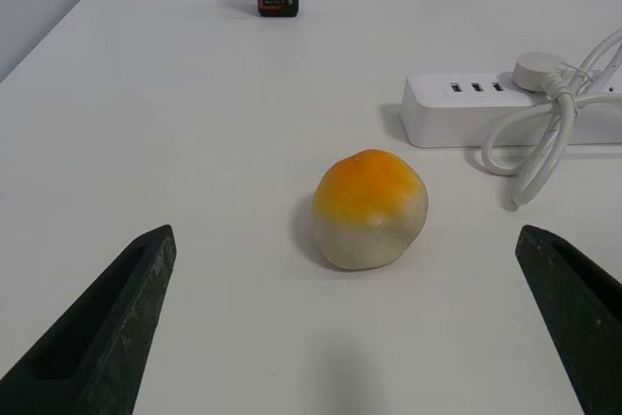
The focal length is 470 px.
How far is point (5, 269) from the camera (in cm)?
23.7
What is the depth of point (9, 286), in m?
0.229
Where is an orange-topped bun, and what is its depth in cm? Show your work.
Location: (368, 207)
Edges: (328, 262), (403, 161)
Size in the image = √((403 - 328)² + (262 - 161)²) = 126 px
True size ≈ 6.2 cm
Distance = focal length × true size / size in the image = 470 × 6.2 / 126 = 23.1 cm
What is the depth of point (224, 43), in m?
0.435
